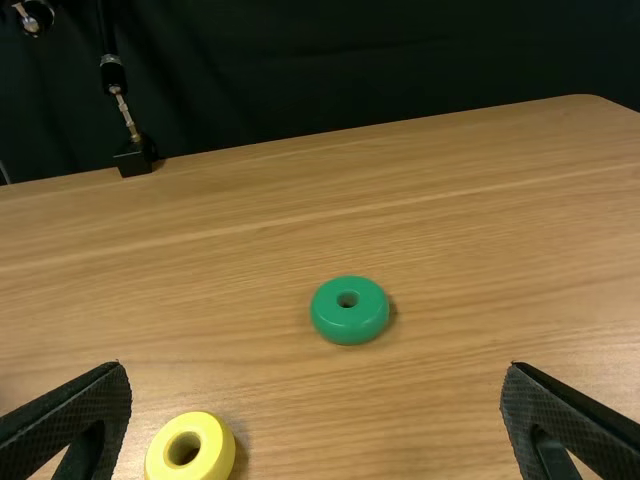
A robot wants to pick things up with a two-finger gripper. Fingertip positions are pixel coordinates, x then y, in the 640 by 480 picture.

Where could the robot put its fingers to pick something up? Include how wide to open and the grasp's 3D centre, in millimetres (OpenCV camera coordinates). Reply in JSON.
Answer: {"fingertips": [[299, 320], [402, 310]], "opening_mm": 78, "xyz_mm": [28, 56, 293]}

